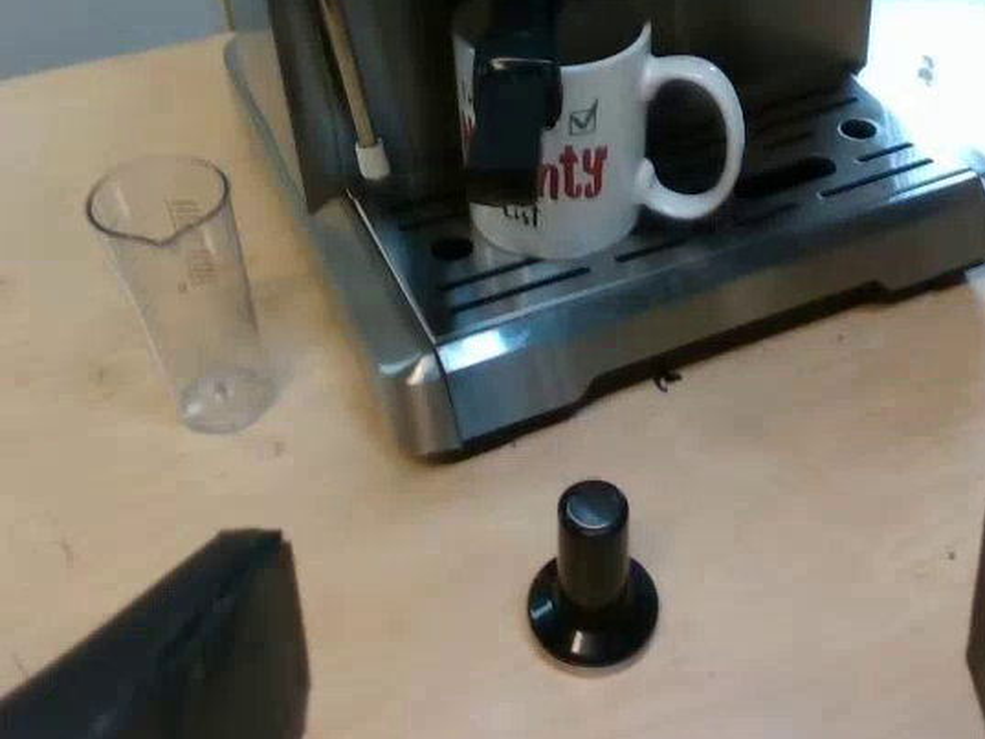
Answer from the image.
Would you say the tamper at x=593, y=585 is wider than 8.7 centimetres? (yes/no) no
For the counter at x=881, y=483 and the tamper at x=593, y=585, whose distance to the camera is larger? counter
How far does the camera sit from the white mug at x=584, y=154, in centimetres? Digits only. 45.2
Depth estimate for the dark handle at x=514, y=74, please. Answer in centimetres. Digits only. 33.4
